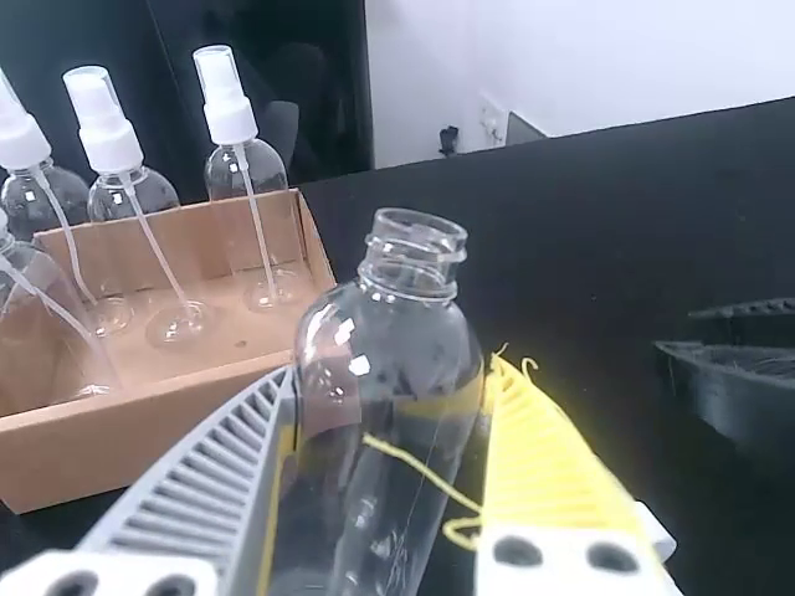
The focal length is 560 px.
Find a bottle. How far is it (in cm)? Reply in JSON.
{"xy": [244, 168], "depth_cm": 27.7}
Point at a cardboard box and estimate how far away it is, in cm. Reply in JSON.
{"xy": [72, 450], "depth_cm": 23.1}
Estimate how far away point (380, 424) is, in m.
0.112
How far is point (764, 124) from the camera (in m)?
0.523
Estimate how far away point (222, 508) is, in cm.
8.7
